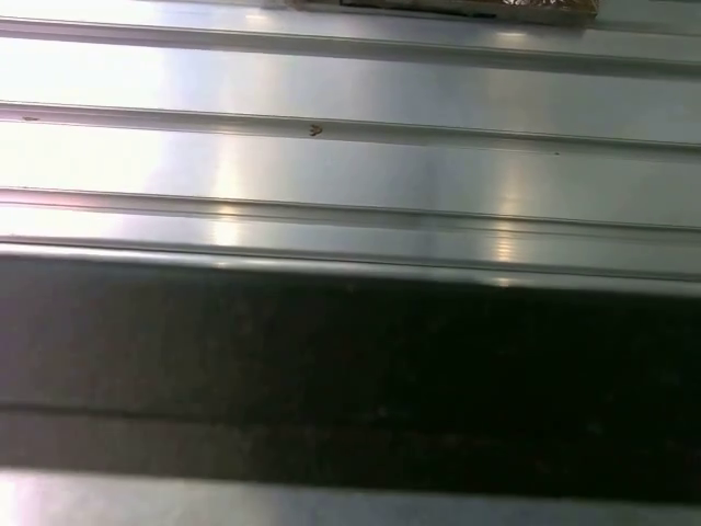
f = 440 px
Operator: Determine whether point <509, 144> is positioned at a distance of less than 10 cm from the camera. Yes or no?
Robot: no
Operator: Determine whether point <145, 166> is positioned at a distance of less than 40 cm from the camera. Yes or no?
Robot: yes
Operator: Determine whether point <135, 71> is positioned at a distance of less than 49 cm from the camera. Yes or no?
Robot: yes
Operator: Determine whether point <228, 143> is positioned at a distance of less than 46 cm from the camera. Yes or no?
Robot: yes
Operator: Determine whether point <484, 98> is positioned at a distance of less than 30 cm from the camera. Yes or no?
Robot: yes
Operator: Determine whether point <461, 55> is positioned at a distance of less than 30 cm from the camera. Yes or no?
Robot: yes
